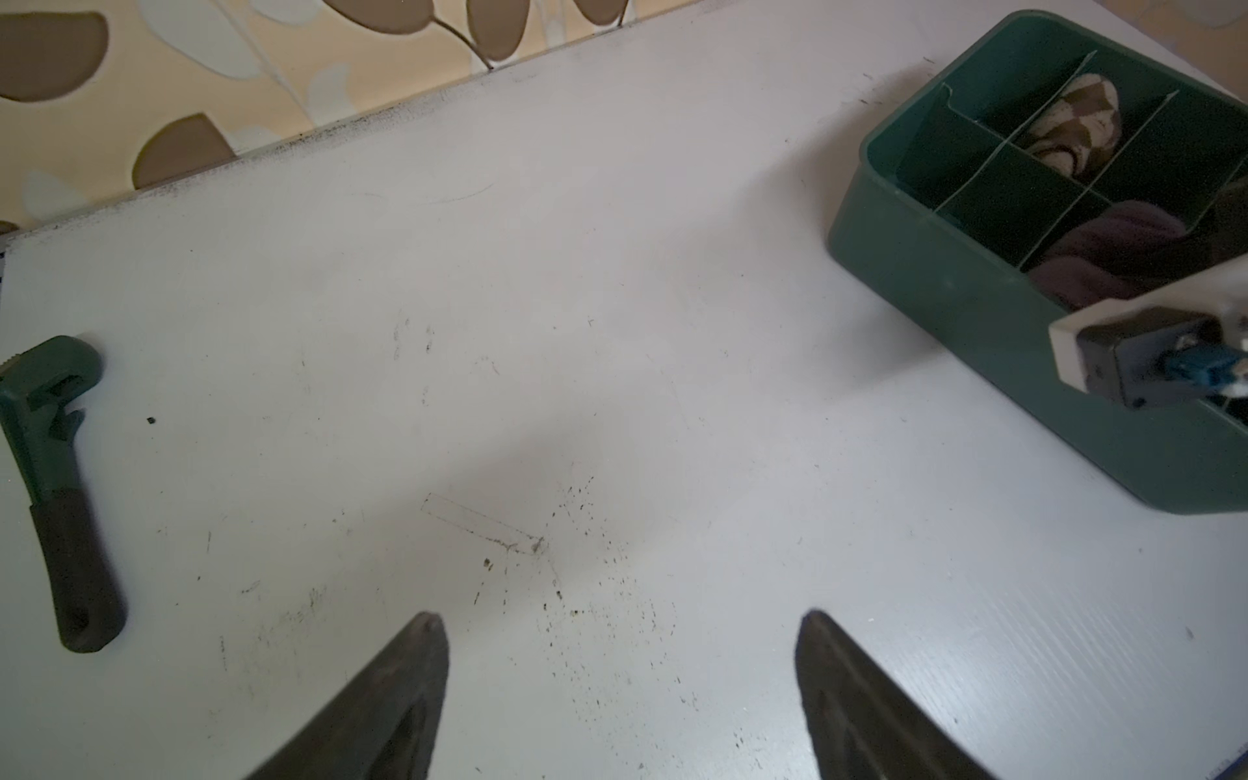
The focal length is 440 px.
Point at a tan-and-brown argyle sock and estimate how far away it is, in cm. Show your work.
Pixel: (1081, 125)
Edge pixels: (1053, 102), (1110, 157)
Size in pixels = √((1110 - 1053)² + (157 - 102)²) = 79 px
True size ≈ 5.4 cm
Depth = focal length × true size / size in pixels = 440 × 5.4 / 79 = 30.1 cm
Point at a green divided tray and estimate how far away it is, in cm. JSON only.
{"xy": [946, 270], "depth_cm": 28.7}
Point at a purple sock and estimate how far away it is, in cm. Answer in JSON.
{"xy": [1113, 249], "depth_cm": 26.6}
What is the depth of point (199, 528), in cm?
29.2
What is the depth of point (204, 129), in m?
0.419
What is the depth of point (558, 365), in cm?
33.0
